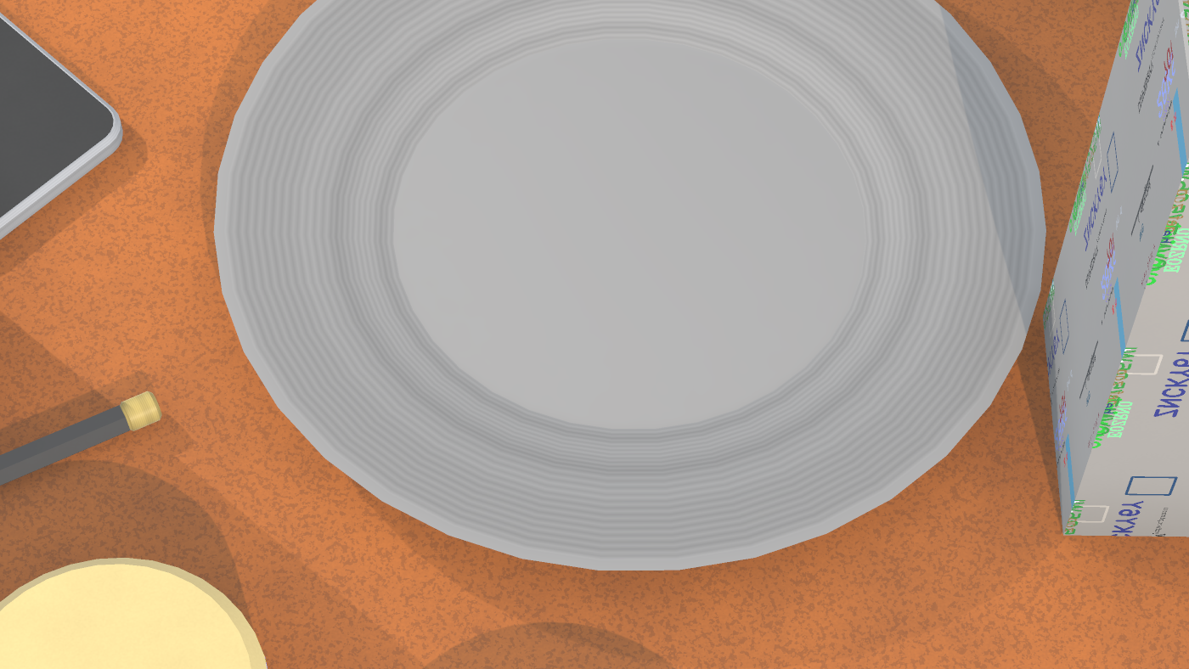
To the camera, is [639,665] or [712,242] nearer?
[639,665]

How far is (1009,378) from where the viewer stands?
81.5 cm

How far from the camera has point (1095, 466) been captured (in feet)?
2.471

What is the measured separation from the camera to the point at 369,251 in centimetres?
82.8

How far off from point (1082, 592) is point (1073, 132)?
16.1 cm

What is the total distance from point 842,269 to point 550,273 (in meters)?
0.087

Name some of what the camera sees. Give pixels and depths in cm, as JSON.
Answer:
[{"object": "plate", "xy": [630, 261], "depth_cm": 83.1}]

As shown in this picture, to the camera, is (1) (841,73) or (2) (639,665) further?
(1) (841,73)

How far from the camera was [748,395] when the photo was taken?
0.806 meters

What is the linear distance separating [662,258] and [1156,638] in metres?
0.183

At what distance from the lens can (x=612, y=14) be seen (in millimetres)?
877

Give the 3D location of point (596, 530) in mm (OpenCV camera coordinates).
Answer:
(1, 54, 770)

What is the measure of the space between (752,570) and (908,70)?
0.176m

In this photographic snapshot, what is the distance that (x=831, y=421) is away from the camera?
2.606 ft

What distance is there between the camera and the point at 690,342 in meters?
0.816

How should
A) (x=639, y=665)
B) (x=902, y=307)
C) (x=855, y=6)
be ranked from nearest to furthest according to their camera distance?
1. (x=639, y=665)
2. (x=902, y=307)
3. (x=855, y=6)

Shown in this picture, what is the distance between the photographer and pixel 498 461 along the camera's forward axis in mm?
786

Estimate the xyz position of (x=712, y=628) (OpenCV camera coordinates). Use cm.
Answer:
(3.3, 8.2, 77.1)
